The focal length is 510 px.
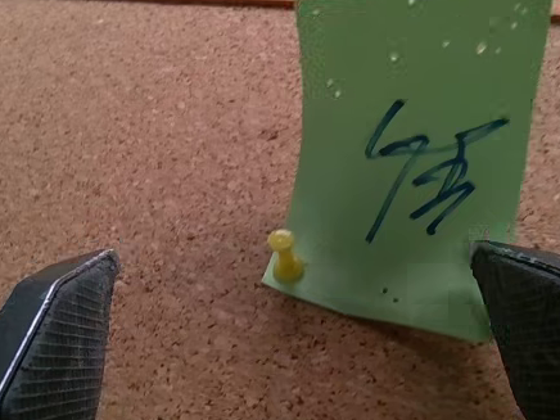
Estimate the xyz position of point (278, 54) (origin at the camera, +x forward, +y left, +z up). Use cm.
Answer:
(18.7, 0.1, 5.6)

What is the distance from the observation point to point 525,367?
8.5cm

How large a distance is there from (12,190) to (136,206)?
1.72 inches

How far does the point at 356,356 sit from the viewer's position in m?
0.107

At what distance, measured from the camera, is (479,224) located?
11.2cm

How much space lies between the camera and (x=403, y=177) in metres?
0.113

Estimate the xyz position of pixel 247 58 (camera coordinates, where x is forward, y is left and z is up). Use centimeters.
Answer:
(18.7, 1.2, 5.5)

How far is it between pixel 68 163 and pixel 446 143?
11.3 centimetres

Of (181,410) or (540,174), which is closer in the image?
(181,410)

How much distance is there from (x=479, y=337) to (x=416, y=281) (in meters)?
0.017

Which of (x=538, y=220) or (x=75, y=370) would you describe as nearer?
(x=75, y=370)

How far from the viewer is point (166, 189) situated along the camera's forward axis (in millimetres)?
146

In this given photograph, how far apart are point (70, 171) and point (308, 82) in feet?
0.276

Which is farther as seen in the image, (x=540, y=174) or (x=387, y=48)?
(x=540, y=174)

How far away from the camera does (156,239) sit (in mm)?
134

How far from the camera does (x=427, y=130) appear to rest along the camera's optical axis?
109mm

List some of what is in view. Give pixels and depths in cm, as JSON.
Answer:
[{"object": "green note", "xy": [415, 153], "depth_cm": 11.1}]

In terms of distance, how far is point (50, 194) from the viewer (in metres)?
0.149
